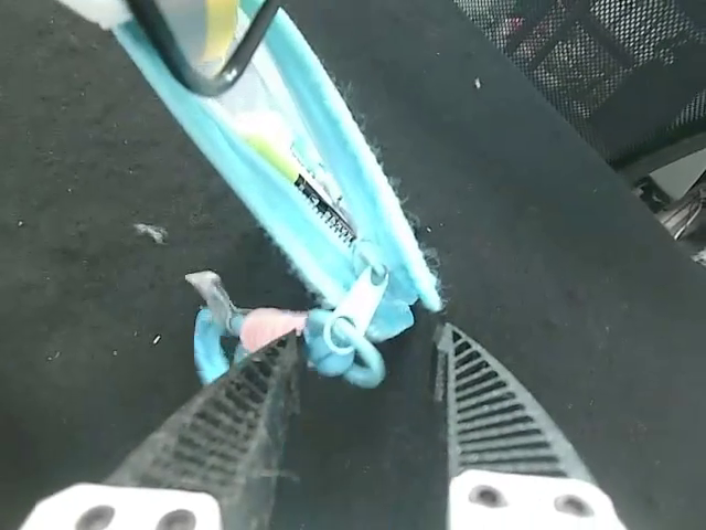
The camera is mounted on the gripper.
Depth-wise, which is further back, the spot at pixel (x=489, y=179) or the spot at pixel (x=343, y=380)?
spot at pixel (x=489, y=179)

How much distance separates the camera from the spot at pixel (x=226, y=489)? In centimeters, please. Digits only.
8.2

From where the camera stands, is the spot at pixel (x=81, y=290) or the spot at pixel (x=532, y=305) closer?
spot at pixel (x=81, y=290)

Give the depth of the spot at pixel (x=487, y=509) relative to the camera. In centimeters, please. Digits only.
7.5

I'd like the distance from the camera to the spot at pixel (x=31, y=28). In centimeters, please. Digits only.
31.5

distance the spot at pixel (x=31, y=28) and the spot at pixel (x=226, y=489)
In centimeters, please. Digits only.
34.7

